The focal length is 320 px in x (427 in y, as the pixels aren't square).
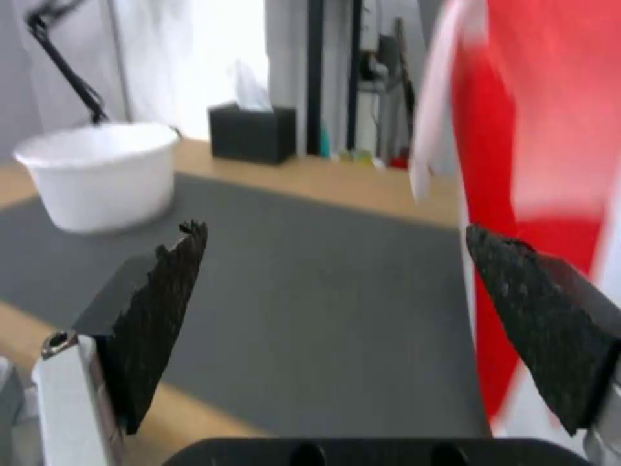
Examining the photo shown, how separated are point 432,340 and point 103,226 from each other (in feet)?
1.61

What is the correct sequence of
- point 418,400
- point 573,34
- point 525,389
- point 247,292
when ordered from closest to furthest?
point 573,34 < point 525,389 < point 418,400 < point 247,292

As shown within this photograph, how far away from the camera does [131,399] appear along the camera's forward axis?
80mm

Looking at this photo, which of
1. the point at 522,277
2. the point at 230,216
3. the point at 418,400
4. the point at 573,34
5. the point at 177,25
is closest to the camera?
the point at 522,277

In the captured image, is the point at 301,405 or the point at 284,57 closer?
the point at 301,405

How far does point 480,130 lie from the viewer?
208mm

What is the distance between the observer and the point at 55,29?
103.5 cm

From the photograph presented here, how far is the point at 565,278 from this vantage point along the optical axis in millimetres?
89

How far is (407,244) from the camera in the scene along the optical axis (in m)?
0.49

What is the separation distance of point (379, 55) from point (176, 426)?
2479mm

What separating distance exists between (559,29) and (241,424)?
0.29 meters

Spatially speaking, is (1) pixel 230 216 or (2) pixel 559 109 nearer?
(2) pixel 559 109

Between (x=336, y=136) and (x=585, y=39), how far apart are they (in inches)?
53.40

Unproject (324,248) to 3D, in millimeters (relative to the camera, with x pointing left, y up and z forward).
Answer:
(-21, -18, 485)

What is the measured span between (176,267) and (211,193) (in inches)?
22.15

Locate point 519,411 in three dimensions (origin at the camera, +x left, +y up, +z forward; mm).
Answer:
(-133, -85, 199)

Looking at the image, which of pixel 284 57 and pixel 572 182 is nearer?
pixel 572 182

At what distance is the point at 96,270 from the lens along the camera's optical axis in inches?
17.18

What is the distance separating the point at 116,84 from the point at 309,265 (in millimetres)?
949

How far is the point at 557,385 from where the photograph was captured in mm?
86

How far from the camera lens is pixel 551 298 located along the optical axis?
0.09 metres

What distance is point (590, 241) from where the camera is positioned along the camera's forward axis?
0.16m

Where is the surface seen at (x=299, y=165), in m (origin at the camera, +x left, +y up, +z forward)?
(0.029, 0.130, 0.818)
